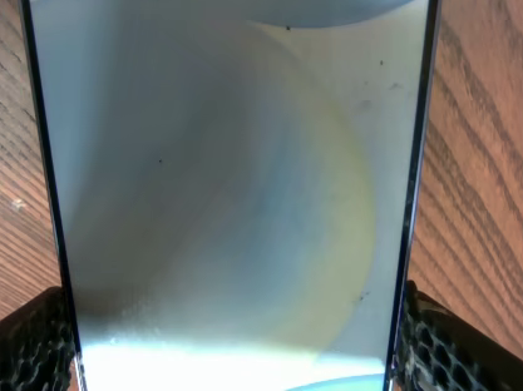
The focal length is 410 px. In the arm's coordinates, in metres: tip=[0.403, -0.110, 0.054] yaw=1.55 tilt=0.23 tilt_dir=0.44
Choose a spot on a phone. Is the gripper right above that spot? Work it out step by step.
Phone: at (231, 53)
Spot straight below the gripper: (238, 310)
Gap right in the image ≈ 0.000 m
Gap up in the image ≈ 0.057 m
Image right, in the arm's axes = (cos(yaw), sin(yaw)) = (cos(1.55), sin(1.55)) = (0.021, 1.000)
Image up, in the arm's axes = (-sin(yaw), cos(yaw)) = (-1.000, 0.021)
Move = gap right × image right + gap up × image up = 0.000 × (0.021, 1.000) + 0.057 × (-1.000, 0.021) = (-0.057, 0.001) m
New position = tip + move = (0.403, -0.110) + (-0.057, 0.001) = (0.346, -0.109) m
Length of the move = √((-0.057)² + 0.001²) = 0.057 m
Lined up (within 0.02 m)? 0.057 ≥ 0.02, so no
